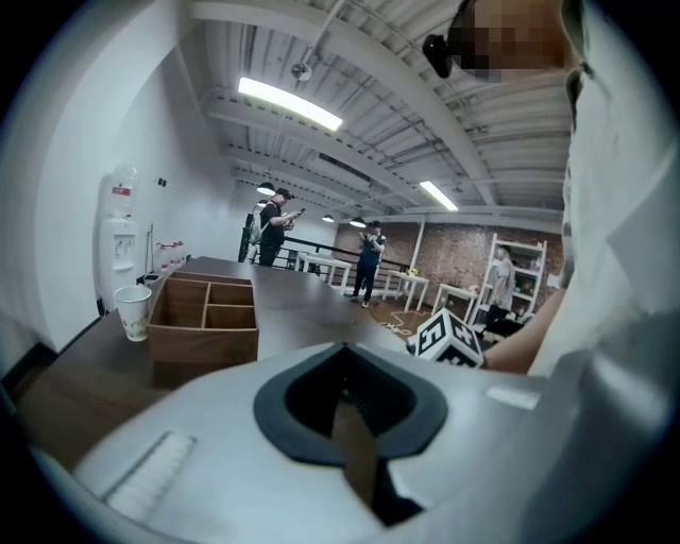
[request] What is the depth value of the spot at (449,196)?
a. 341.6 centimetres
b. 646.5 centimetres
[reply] a. 341.6 centimetres
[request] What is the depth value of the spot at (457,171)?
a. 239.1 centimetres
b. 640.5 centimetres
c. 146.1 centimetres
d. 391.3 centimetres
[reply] a. 239.1 centimetres
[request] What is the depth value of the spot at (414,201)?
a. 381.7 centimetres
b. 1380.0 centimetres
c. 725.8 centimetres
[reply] a. 381.7 centimetres
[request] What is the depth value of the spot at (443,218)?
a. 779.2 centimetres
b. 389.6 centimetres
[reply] b. 389.6 centimetres
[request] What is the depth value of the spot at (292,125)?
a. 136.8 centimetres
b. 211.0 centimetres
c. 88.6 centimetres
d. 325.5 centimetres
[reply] b. 211.0 centimetres
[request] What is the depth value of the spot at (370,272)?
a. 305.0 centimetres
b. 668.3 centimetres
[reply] a. 305.0 centimetres
